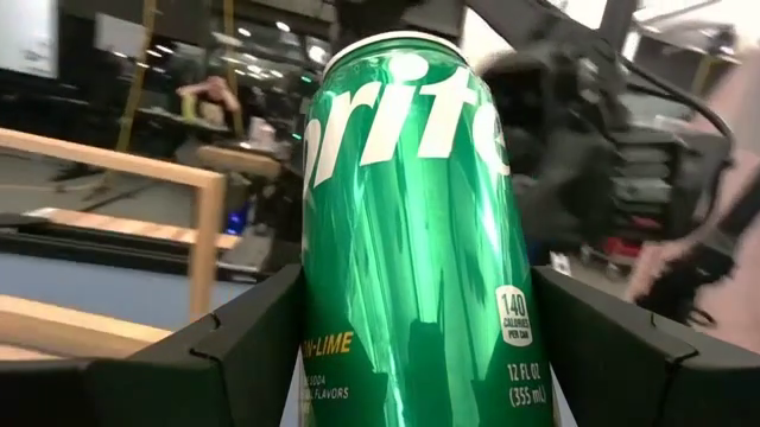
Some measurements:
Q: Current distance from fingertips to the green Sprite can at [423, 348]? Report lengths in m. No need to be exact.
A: 0.03
